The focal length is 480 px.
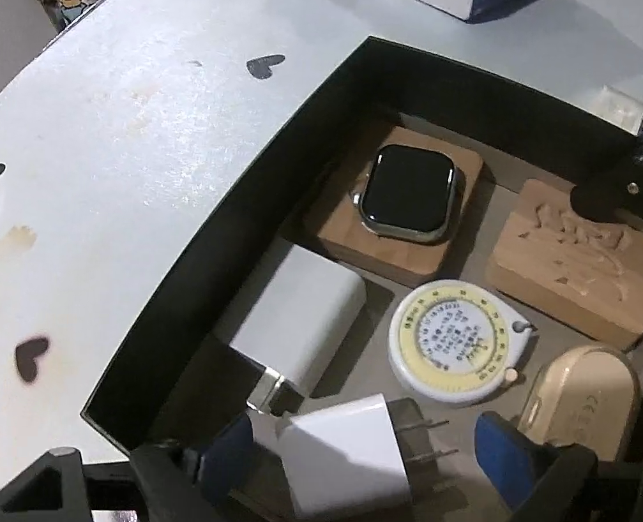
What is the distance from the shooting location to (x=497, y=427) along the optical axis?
119 mm

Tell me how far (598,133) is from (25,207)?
33.3 cm

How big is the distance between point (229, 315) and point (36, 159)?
0.229 metres

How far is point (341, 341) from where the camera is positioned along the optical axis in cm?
19.6

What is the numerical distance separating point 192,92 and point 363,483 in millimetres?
264

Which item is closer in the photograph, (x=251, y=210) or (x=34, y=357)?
(x=251, y=210)

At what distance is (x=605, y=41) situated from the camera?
0.293 meters

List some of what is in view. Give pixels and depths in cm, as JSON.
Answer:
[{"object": "wood block", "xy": [338, 240], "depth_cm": 20.4}, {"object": "white plug", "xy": [345, 457], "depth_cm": 15.5}, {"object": "watch", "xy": [407, 194], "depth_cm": 19.8}, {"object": "carved block", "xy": [575, 272], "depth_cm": 18.3}, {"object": "desk", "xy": [77, 177], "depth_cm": 28.1}, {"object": "box", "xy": [236, 201], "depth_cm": 17.2}]

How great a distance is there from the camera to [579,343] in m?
0.188

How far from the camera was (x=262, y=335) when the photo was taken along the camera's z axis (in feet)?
0.591

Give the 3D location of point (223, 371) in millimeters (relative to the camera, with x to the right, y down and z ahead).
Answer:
(-44, 48, 203)

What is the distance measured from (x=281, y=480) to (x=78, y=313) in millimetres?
141

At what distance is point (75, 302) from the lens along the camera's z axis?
23.5cm

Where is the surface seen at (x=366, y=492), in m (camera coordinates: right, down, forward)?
(0.014, 0.079, 0.149)

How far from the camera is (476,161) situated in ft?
0.712

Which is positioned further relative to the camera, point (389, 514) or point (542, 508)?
point (389, 514)

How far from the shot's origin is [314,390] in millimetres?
189

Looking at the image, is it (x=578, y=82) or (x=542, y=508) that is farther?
(x=578, y=82)
